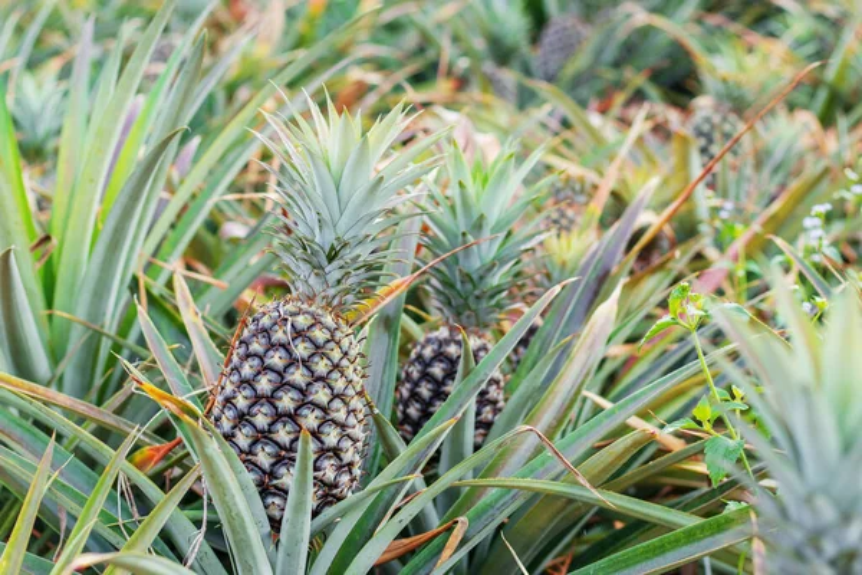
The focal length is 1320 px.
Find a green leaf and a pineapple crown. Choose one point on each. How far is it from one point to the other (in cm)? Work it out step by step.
Green leaf: pixel (388, 338), depth ≈ 114.1 cm
Pineapple crown: pixel (341, 199), depth ≈ 101.1 cm
Gap in the image plane ≈ 11.6 cm
Depth gap = 114.1 - 101.1 = 13.0 cm
Distance = √(gap in the image plane² + depth gap²) = √(11.6² + 13.0²) = 17.4 cm
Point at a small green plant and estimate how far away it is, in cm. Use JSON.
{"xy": [716, 398], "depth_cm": 102.2}
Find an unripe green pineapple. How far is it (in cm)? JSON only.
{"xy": [316, 308], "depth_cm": 100.8}
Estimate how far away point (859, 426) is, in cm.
71.8
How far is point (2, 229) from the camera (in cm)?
119.4
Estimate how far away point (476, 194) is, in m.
1.14
